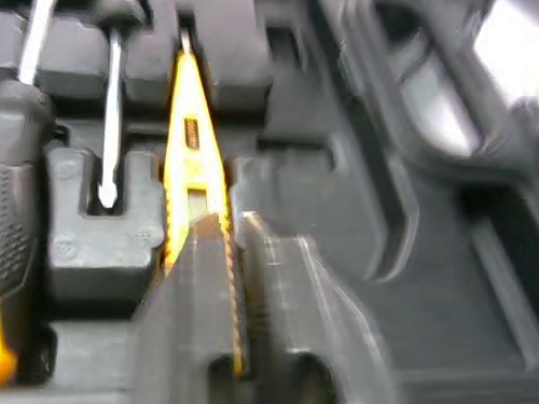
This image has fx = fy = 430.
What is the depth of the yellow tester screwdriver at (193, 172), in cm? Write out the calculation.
Real size: about 1.7 cm
Endpoints: (164, 175), (223, 170)
Size in the image = sqrt((223 - 164)^2 + (175 - 170)^2) = 59 px
Depth = focal length * real size / size in the image = 430 * 1.7 / 59 = 12.4 cm
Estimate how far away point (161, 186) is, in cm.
11.7
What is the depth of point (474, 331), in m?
0.115
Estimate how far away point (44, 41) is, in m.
0.139
